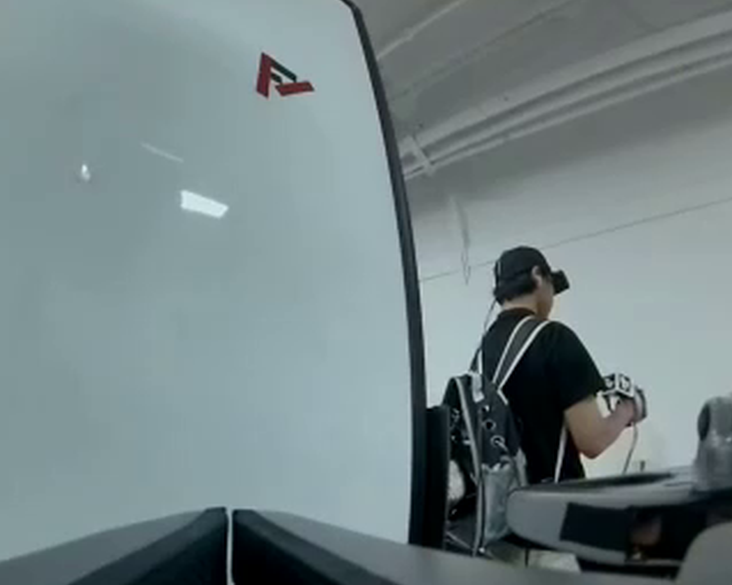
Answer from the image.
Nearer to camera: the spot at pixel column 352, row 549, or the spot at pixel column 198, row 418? spot at pixel column 352, row 549
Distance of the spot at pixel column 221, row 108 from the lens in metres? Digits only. 0.207
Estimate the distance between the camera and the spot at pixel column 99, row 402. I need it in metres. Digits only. 0.106
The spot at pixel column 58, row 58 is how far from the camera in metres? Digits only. 0.124
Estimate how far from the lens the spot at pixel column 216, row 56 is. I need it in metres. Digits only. 0.220
